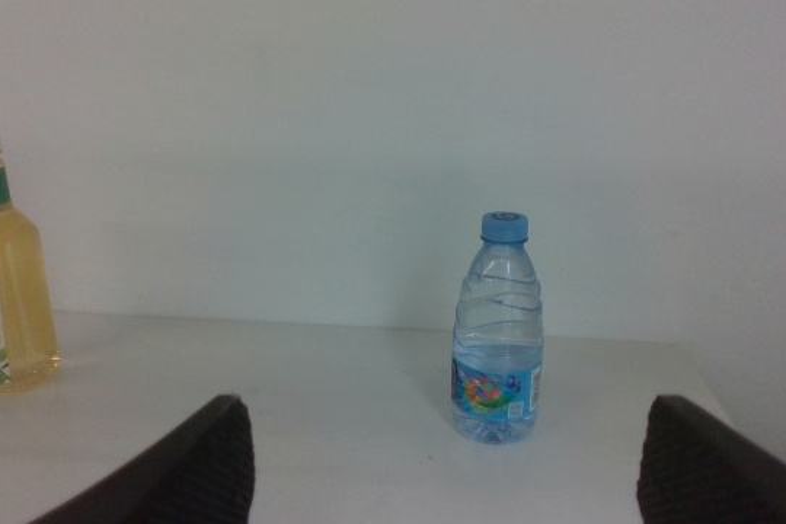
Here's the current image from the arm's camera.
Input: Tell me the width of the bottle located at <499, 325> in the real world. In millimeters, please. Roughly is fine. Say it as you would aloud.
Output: sixty-two millimetres
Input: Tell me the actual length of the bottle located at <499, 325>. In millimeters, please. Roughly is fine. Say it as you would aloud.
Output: one hundred sixty-eight millimetres
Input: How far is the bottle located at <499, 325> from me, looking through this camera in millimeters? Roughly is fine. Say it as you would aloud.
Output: four hundred fifty-seven millimetres
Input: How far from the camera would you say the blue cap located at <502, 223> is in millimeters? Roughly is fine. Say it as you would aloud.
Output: four hundred thirty-nine millimetres
